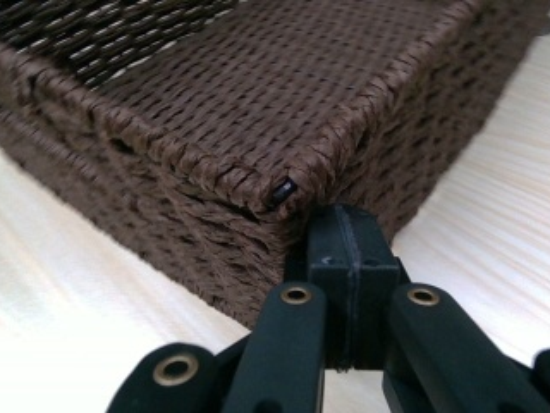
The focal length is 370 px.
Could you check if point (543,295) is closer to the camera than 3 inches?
No.
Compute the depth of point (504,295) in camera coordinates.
7.0 inches.
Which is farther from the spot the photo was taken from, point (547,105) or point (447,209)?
Point (547,105).
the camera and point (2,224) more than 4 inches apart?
Yes.
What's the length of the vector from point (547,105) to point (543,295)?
6.1 inches.
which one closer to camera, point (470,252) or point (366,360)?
Point (366,360).
